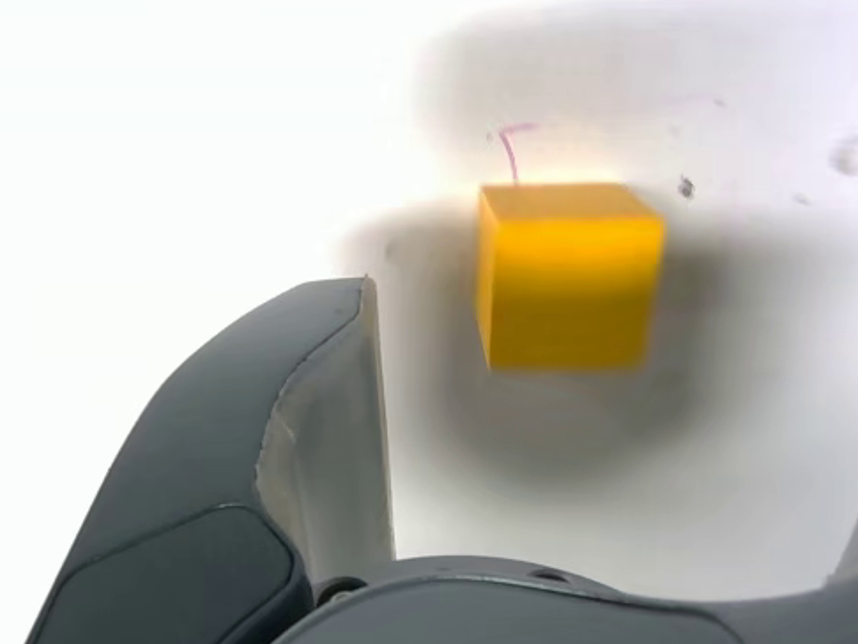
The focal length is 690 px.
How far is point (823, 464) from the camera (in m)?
0.23
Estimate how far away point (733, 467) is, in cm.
23.1
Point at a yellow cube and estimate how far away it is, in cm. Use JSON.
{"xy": [568, 250], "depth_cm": 16.3}
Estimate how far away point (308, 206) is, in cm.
20.2
